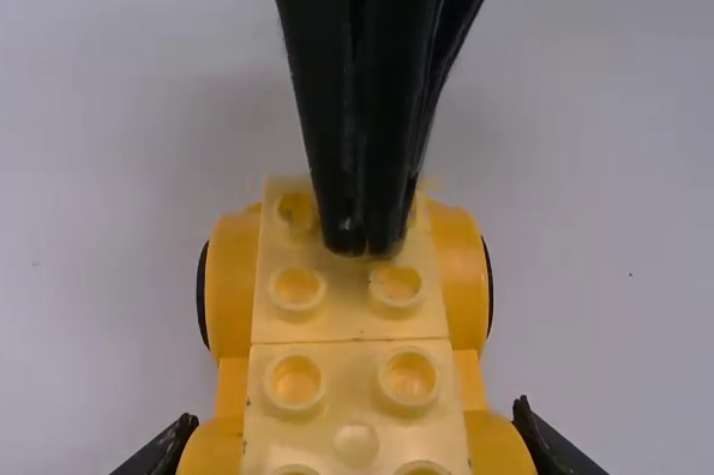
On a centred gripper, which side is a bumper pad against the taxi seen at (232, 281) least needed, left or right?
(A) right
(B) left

(A) right

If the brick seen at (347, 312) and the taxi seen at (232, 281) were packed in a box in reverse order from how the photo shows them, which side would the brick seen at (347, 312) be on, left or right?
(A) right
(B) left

(B) left

